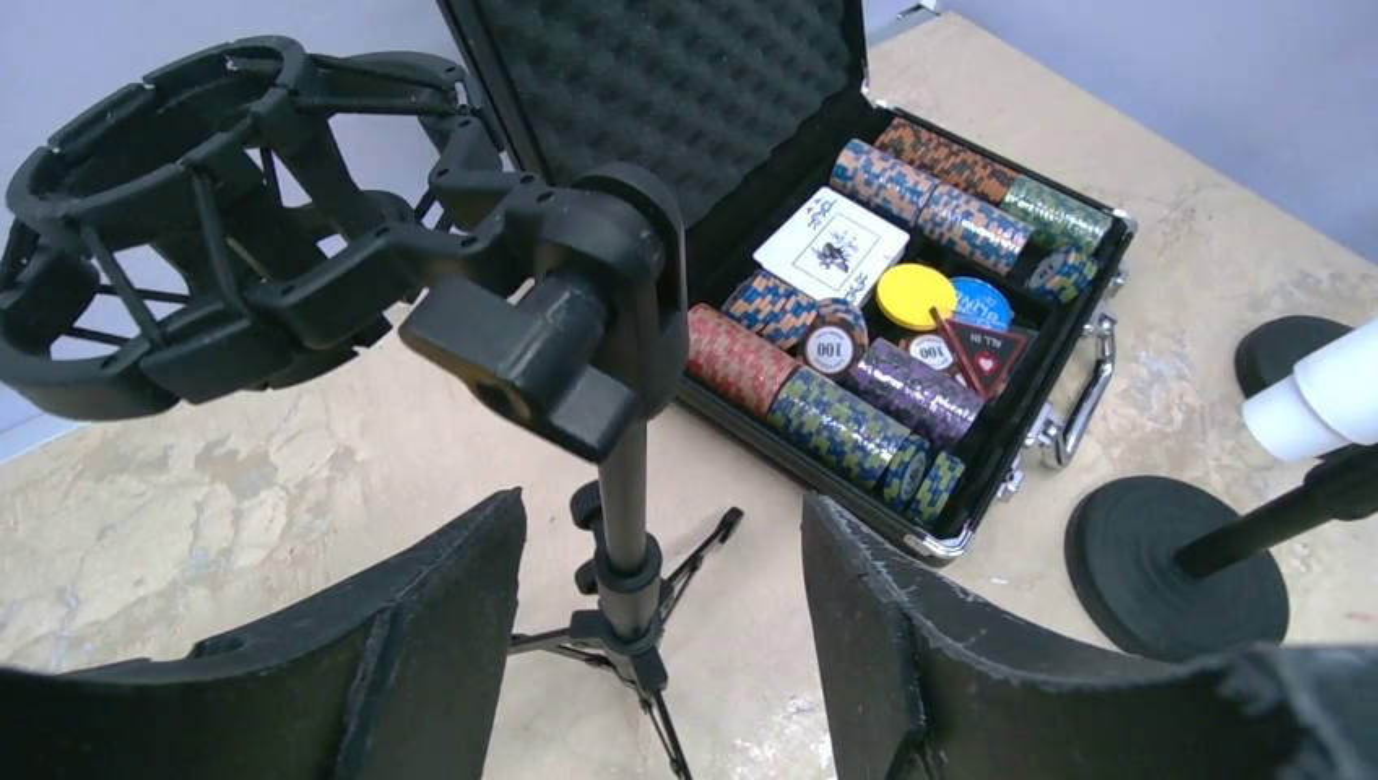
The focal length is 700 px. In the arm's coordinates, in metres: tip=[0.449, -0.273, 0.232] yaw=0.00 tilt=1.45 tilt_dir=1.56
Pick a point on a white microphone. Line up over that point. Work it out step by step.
White microphone: pixel (1313, 415)
Where the gripper would land: (662, 510)
Offset right in the image ~ 0.198 m
Offset up in the image ~ 0.051 m
Image right, in the arm's axes = (cos(yaw), sin(yaw)) = (cos(0.00), sin(0.00)) = (1.000, 0.000)
Image up, in the arm's axes = (-sin(yaw), cos(yaw)) = (0.000, 1.000)
Move = offset right * image right + offset up * image up = 0.198 * (1.000, 0.000) + 0.051 * (0.000, 1.000) = (0.198, 0.051) m
Goal = tip + move = (0.449, -0.273) + (0.198, 0.051) = (0.647, -0.222) m
Distance to move = sqrt(0.198**2 + 0.051**2) = 0.204 m
Already lined up (within 0.02 m)? 0.204 >= 0.02, so no
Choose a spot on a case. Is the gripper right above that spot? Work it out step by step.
Case: pixel (706, 90)
Where the gripper would land: (662, 510)
Offset right in the image ~ 0.017 m
Offset up in the image ~ 0.319 m
Image right, in the arm's axes = (cos(yaw), sin(yaw)) = (cos(0.00), sin(0.00)) = (1.000, 0.000)
Image up, in the arm's axes = (-sin(yaw), cos(yaw)) = (0.000, 1.000)
Move = offset right * image right + offset up * image up = 0.017 * (1.000, 0.000) + 0.319 * (0.000, 1.000) = (0.017, 0.319) m
Goal = tip + move = (0.449, -0.273) + (0.017, 0.319) = (0.466, 0.046) m
Distance to move = sqrt(0.017**2 + 0.319**2) = 0.319 m
Lined up (within 0.02 m)? 0.319 >= 0.02, so no
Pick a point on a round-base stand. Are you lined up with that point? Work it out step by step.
Round-base stand: pixel (1169, 616)
Where the gripper would land: (662, 510)
Offset right in the image ~ 0.252 m
Offset up in the image ~ 0.042 m (measured in the arm's xy plane; from this camera angle, the point appears below the landing spot)
Image right, in the arm's axes = (cos(yaw), sin(yaw)) = (cos(0.00), sin(0.00)) = (1.000, 0.000)
Image up, in the arm's axes = (-sin(yaw), cos(yaw)) = (0.000, 1.000)
Move = offset right * image right + offset up * image up = 0.252 * (1.000, 0.000) + 0.042 * (0.000, 1.000) = (0.252, 0.042) m
Goal = tip + move = (0.449, -0.273) + (0.252, 0.042) = (0.701, -0.231) m
Distance to move = sqrt(0.252**2 + 0.042**2) = 0.255 m
Lined up (within 0.02 m)? 0.255 >= 0.02, so no
